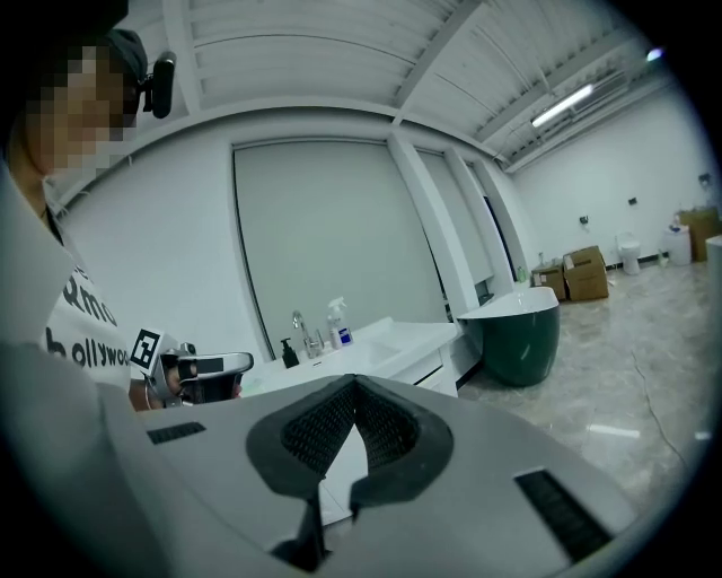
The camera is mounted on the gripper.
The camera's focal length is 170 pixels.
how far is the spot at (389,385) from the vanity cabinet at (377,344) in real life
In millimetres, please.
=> Around 741 millimetres, point to point.
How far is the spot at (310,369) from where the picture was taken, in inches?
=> Approximately 29.7 inches.
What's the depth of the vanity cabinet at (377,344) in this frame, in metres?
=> The vanity cabinet at (377,344) sits about 0.802 metres away.
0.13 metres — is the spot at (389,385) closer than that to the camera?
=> yep
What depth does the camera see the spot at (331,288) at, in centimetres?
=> 117.1 centimetres or so.
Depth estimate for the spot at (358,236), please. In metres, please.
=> I'd estimate 1.297 metres.
